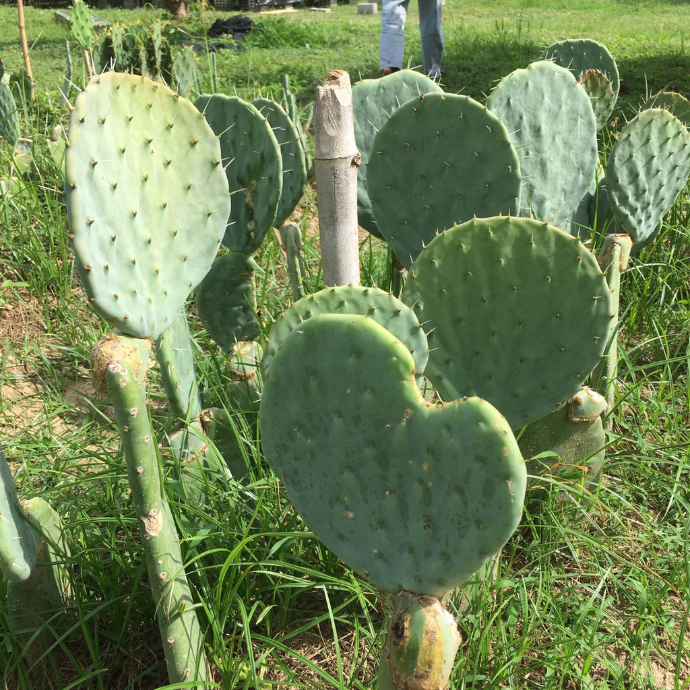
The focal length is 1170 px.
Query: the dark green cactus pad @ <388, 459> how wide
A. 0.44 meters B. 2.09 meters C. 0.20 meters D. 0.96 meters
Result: C
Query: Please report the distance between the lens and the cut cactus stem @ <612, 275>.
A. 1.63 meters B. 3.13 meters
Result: A
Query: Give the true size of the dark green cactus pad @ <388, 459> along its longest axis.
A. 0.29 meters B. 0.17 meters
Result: A
